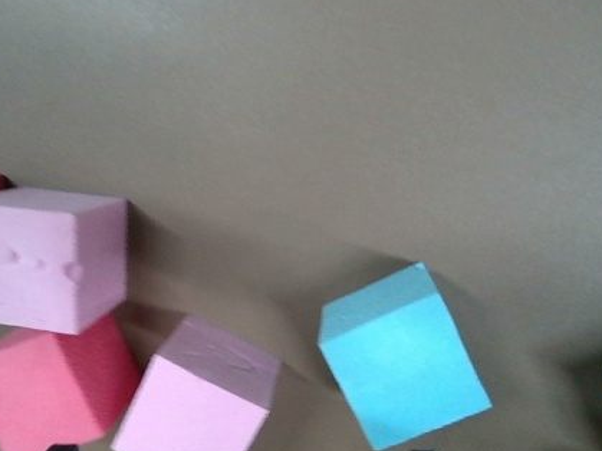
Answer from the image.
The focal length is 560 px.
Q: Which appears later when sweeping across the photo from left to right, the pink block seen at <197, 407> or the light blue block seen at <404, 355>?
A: The light blue block
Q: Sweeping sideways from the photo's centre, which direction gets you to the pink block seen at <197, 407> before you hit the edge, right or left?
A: Left
